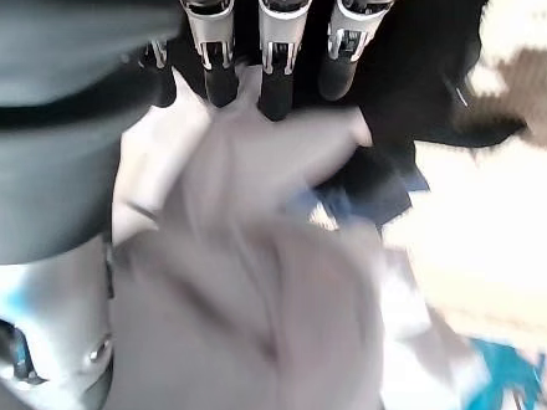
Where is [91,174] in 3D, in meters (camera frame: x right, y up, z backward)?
(-0.030, 0.005, -0.063)

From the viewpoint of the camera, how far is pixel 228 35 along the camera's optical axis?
127 mm

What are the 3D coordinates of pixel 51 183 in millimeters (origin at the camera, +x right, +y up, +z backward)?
(-35, 3, -59)

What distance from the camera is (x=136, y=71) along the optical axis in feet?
0.202

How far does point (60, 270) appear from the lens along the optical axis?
71 mm

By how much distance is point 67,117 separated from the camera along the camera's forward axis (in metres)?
0.054

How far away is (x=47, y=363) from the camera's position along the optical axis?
0.269 feet

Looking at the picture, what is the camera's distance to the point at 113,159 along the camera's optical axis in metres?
0.066

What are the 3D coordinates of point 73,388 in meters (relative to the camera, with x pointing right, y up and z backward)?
(-0.049, -0.045, -0.091)

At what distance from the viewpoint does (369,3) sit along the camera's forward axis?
10.7cm

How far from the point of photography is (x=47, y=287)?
0.072 metres

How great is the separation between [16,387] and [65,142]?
0.064m

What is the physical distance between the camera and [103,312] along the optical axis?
8.6 centimetres
